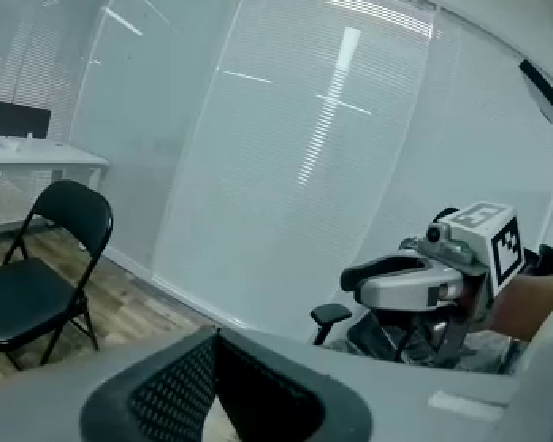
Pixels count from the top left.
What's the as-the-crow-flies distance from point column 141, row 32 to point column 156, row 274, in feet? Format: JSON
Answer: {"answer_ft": 5.9}
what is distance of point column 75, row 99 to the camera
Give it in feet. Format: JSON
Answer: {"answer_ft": 4.4}
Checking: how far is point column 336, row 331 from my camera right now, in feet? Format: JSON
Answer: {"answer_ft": 4.8}
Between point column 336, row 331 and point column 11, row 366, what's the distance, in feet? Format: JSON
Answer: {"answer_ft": 5.7}
